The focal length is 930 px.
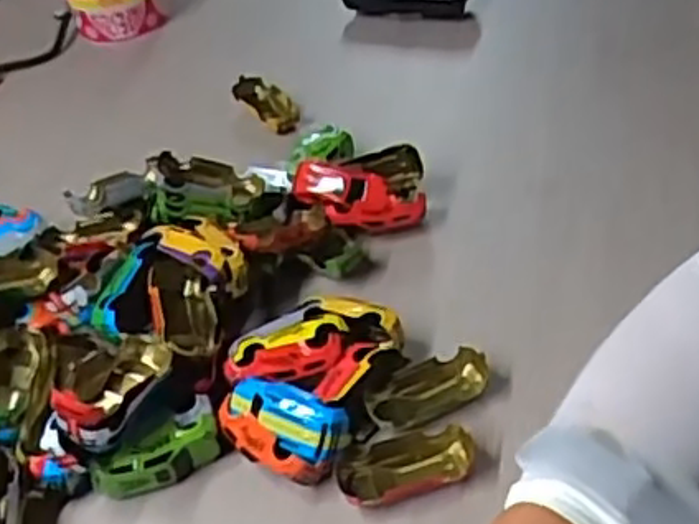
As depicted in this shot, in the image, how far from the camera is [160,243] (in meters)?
0.523

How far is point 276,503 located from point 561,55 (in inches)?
17.89

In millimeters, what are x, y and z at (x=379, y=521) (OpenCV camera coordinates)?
(14, 120, 433)

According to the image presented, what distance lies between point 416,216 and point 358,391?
5.23 inches

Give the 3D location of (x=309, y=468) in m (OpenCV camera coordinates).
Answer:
(-0.018, 0.096, 0.440)

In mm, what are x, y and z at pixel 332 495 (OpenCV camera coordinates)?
(-8, 111, 448)

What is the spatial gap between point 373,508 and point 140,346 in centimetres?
14.4

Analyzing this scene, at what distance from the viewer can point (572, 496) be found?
1.056 ft

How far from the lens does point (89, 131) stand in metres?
0.753

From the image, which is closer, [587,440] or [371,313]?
[587,440]

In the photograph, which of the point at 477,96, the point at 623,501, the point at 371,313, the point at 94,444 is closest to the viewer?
the point at 623,501

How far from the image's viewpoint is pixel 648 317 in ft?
1.289

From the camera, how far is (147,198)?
0.605 meters

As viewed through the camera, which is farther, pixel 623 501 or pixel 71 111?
pixel 71 111

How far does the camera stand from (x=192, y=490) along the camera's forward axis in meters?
0.468

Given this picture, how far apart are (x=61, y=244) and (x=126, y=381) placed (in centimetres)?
16.6

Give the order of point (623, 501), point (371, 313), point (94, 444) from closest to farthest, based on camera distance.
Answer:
1. point (623, 501)
2. point (94, 444)
3. point (371, 313)

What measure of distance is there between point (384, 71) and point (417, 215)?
0.191 metres

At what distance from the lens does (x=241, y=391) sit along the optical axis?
0.467 m

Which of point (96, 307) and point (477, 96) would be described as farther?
point (477, 96)

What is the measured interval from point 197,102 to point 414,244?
0.251 metres

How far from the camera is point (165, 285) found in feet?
1.729

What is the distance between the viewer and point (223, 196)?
573 mm
